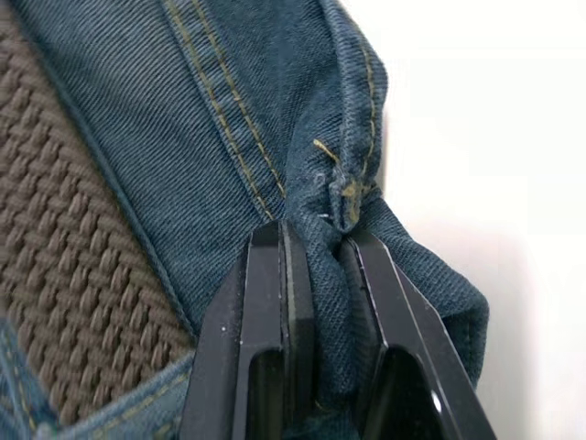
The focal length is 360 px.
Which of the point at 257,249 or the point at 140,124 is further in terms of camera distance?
the point at 140,124

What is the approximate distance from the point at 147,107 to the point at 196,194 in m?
0.032

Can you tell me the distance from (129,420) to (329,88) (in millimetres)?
86

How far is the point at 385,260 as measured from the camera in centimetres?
7.0

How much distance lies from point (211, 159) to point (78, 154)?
0.123 feet

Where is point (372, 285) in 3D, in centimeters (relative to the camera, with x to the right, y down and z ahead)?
(1.4, 1.2, 6.4)

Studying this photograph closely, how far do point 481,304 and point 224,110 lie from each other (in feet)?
0.286

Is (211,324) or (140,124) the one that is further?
(140,124)

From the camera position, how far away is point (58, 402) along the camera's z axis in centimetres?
8.4

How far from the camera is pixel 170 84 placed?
0.360 feet

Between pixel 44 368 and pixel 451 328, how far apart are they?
0.320ft

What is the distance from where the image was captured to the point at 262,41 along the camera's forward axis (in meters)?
0.108

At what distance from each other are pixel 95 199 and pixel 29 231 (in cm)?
1.8

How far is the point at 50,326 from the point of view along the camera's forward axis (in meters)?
0.090

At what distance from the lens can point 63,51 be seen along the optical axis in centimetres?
11.1

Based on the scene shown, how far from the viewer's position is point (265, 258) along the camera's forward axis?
69 millimetres

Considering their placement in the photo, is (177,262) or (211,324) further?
(177,262)

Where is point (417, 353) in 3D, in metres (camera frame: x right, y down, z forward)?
(0.020, 0.021, 0.056)

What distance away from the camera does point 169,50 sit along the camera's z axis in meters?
0.109

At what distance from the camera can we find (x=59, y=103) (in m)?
0.106

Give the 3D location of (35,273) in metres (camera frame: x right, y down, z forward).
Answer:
(-0.066, 0.014, 0.092)
